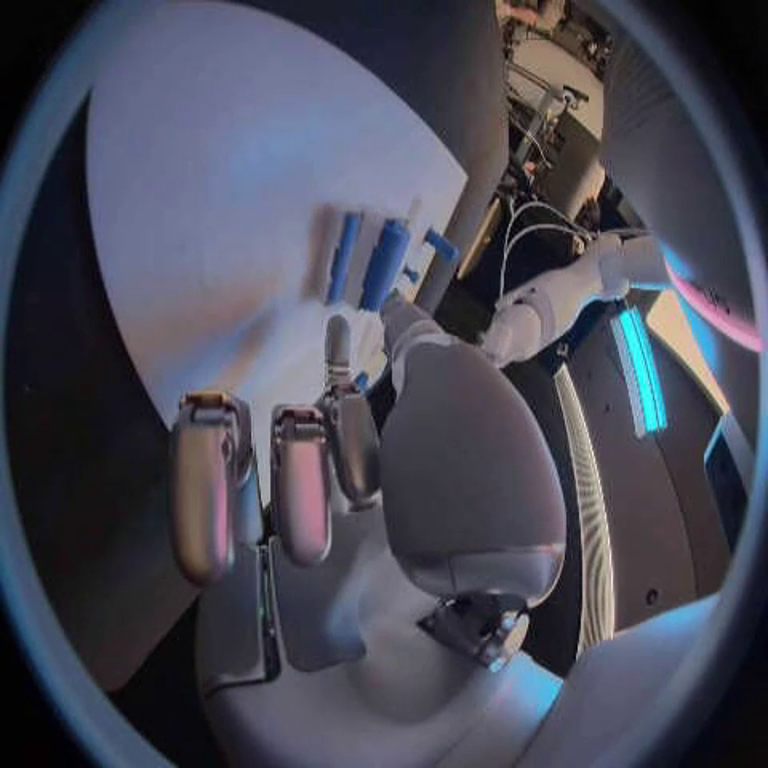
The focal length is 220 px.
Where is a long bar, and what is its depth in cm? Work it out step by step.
Pixel: (384, 266)
Edges: (370, 260), (401, 271)
Size in the image = sqrt((401 - 370)^2 + (271 - 260)^2) = 33 px
Real size ≈ 2.4 cm
Depth = focal length * real size / size in the image = 220 * 2.4 / 33 = 16.0 cm
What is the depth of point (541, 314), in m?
0.35
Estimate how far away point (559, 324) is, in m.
0.35
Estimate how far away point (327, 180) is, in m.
0.09
